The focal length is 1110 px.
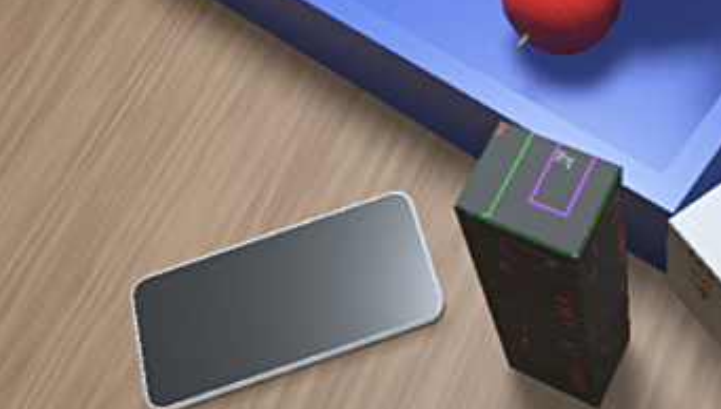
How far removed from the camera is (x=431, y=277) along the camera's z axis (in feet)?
1.867

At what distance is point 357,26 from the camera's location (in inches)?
22.24

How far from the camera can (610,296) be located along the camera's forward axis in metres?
0.451

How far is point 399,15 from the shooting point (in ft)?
2.136

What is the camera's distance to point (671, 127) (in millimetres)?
580

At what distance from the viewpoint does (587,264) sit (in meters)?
0.389

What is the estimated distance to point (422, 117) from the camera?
60.5 centimetres

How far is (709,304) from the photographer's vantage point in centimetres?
50.2
